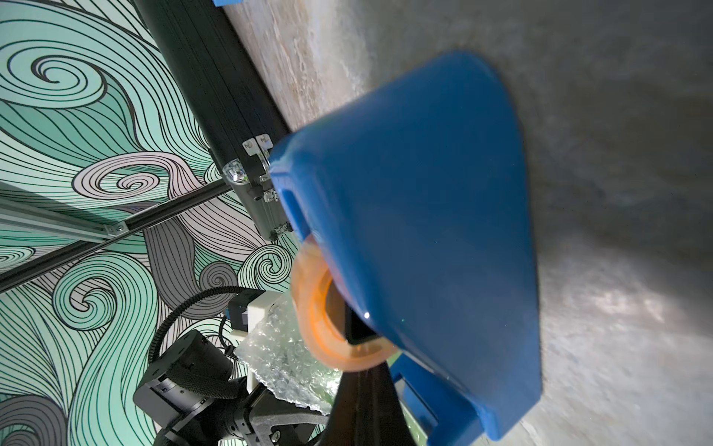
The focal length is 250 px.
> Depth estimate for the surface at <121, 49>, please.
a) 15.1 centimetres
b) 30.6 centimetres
b
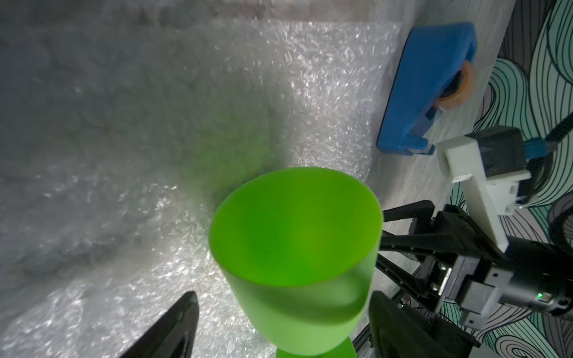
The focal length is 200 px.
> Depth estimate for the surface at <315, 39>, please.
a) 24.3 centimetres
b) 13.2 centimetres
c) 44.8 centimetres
b
